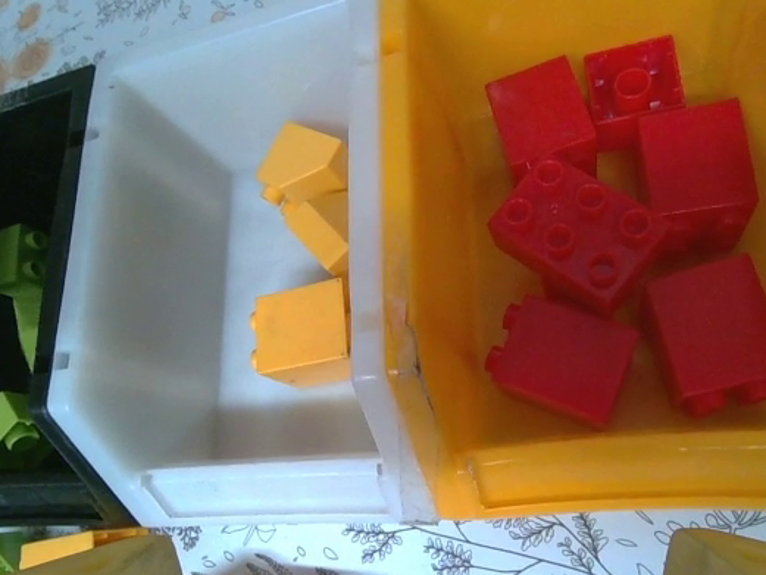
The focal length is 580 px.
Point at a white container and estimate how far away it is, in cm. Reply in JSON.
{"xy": [197, 440], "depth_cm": 24.5}
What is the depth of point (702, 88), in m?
0.21
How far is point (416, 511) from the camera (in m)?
0.19
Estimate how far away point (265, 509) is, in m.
0.21
